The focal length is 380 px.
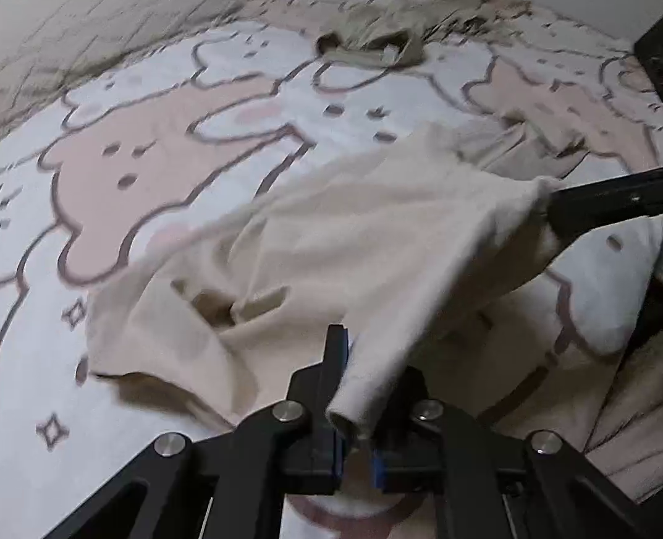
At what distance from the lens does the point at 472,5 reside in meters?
0.738

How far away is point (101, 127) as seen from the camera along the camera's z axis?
447 mm

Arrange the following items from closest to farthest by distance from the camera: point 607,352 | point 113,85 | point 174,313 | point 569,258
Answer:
1. point 174,313
2. point 607,352
3. point 569,258
4. point 113,85

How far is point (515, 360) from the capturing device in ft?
0.784

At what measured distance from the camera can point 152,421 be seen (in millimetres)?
222

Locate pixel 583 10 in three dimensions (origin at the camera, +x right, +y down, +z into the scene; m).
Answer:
(0.716, -0.729, 0.706)

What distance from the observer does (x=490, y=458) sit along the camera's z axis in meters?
0.064

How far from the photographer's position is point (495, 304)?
265mm

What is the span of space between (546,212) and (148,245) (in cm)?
31.1

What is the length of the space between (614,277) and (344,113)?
0.354 m

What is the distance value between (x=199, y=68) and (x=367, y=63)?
0.280 meters

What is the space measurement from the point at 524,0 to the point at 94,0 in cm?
109.6

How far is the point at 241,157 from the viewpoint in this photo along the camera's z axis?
1.274ft

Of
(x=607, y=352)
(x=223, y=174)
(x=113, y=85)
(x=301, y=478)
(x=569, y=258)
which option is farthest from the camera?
(x=113, y=85)

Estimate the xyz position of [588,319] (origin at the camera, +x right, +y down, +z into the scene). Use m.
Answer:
(0.205, 0.045, 0.251)

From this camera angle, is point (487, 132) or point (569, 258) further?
point (487, 132)

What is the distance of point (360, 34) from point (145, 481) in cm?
66.8

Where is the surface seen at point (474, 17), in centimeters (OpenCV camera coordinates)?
(28.8, -51.2, 60.8)

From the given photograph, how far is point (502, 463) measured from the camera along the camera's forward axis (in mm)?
66

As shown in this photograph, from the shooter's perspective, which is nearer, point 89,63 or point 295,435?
point 295,435

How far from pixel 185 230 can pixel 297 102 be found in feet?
0.793

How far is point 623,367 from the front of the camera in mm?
238

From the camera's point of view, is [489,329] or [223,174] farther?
[223,174]
